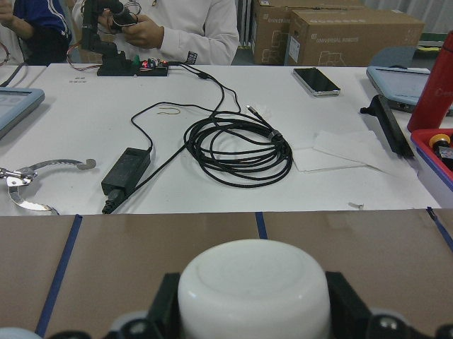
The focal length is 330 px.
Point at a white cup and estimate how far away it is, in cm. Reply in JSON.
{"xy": [249, 289], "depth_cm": 11.6}
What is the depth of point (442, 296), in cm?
36.2
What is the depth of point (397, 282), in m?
0.374
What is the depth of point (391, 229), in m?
0.432
